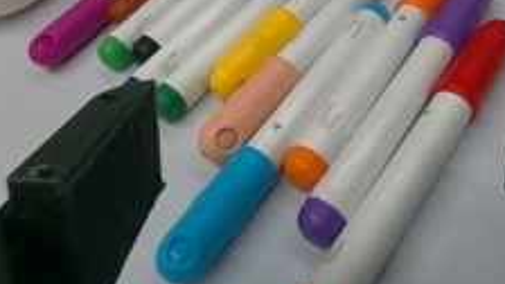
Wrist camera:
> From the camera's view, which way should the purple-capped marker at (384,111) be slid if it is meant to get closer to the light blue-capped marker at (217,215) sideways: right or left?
left
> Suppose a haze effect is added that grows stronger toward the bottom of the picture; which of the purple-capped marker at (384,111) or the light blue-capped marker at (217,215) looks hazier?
the light blue-capped marker
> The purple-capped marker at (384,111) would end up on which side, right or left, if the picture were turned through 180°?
left
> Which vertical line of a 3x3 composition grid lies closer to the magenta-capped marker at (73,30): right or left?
left
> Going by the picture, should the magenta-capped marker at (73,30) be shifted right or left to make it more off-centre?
left
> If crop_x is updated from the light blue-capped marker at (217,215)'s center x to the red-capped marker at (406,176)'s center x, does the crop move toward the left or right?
right
